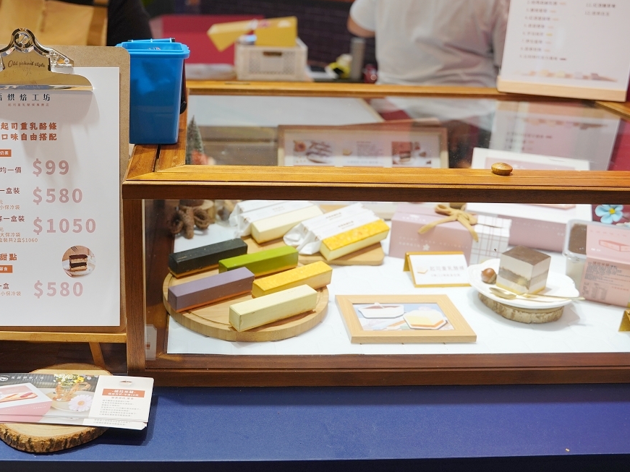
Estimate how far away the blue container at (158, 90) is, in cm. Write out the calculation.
Endpoints: (154, 38), (154, 144)
True span ≈ 13.0 cm
Span in the image = 144 − 38 = 106 px
Focal length ≈ 670 px
Depth = focal length × true span ÷ span in the image = 670 × 13.0 ÷ 106 = 82.2 cm
